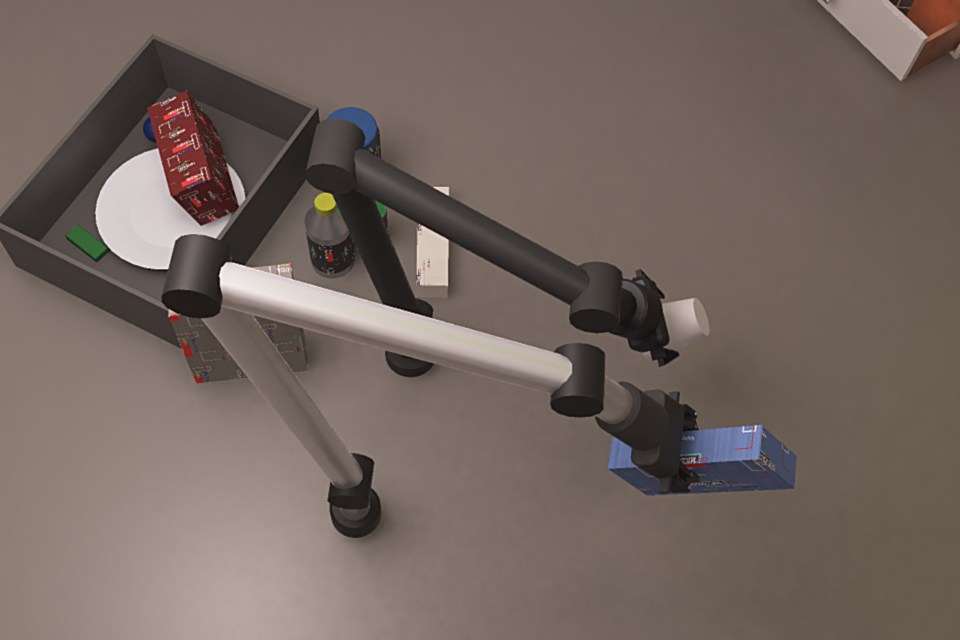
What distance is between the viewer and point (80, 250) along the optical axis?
5.750ft

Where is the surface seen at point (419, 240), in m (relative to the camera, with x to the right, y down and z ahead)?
(-0.092, -0.120, 1.746)

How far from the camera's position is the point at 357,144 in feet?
4.174

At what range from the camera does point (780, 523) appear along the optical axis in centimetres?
159.9

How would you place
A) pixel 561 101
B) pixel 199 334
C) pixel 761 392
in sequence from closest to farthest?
pixel 199 334 → pixel 761 392 → pixel 561 101

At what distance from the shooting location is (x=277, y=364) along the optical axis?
3.828ft

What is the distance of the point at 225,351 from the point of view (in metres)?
1.587

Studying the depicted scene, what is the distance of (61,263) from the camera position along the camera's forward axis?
162.8 cm

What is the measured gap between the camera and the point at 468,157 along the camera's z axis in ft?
6.135

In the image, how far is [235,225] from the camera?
166.2cm

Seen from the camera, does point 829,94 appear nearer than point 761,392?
No

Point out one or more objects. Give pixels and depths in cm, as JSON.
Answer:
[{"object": "box", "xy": [718, 462], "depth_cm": 124.8}, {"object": "block", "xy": [87, 243], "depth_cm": 174.4}]

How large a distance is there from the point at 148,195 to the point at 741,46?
103.3cm

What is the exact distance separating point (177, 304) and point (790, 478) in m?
0.685

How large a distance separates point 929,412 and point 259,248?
1.030 m

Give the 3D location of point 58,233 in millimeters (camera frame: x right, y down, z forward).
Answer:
(-645, -132, 1765)

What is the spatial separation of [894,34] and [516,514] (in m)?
1.044

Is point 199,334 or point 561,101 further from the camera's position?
point 561,101
